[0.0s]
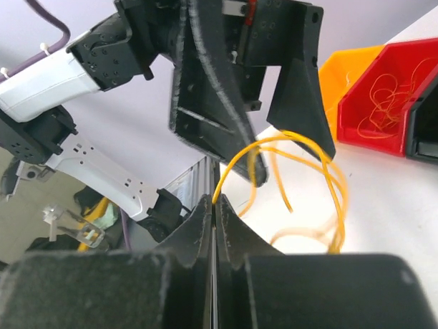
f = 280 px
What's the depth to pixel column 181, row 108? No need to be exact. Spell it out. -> twenty centimetres
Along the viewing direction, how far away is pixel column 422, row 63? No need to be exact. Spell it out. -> forty-four centimetres
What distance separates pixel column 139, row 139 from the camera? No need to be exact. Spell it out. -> eighty-three centimetres
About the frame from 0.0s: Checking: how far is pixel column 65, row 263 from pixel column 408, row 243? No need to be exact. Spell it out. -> forty centimetres
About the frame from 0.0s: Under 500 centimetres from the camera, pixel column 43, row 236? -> yes
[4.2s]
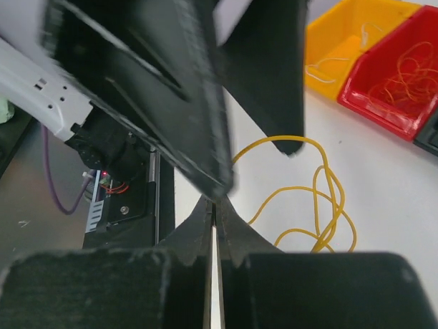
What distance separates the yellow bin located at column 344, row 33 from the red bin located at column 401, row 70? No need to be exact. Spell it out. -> seventeen centimetres
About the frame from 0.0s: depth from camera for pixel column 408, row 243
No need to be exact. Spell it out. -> thirty-three centimetres
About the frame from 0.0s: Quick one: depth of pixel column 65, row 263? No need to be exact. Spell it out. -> three centimetres
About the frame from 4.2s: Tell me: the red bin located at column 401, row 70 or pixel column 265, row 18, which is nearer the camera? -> pixel column 265, row 18
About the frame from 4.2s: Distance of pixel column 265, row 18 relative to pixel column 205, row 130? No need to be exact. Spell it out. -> nine centimetres
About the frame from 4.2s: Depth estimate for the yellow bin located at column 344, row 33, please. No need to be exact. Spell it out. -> fifty-two centimetres
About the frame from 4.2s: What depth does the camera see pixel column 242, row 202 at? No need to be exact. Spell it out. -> forty-one centimetres
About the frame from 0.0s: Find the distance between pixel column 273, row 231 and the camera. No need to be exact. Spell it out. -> forty-nine centimetres
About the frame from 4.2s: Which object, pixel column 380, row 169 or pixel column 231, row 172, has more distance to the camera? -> pixel column 380, row 169
